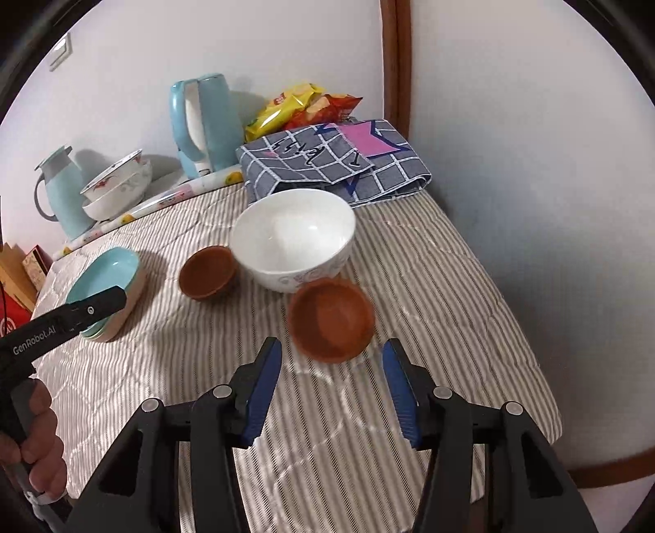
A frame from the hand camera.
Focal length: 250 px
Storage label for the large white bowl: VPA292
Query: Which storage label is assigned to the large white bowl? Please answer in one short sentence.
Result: The large white bowl is assigned the label VPA292.
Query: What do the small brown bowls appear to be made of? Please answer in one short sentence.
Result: They appear to be made of clay.
Query: How far away does pixel (459,477) sit from the point where this was shot?
Result: 1.6 in
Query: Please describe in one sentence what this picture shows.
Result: The picture shows a black gripper held over a striped, quilted surface with several bowls on it, while light blue pitchers, snack packets and a folded checked cloth are placed towards the back.
Query: Pixel (339,129) — depth?
Result: 14.0 in
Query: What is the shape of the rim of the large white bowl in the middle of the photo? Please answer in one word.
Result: Round
Query: Estimate depth: the white bowl seen at (293,238).
Result: 10.8 in
Query: Camera-to-pixel (143,239) range?
Result: 13.4 in
